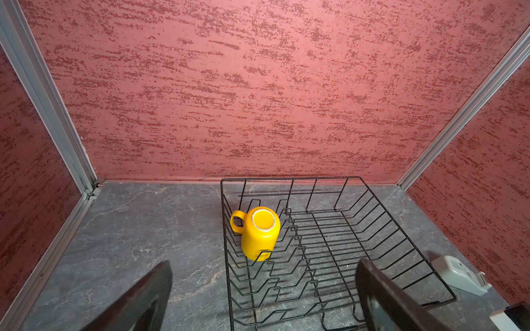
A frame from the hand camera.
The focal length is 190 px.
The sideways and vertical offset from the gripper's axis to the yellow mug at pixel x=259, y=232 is 0.7 centimetres to the left and 20.2 centimetres down.
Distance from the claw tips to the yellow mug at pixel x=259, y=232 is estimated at 29.9 centimetres.
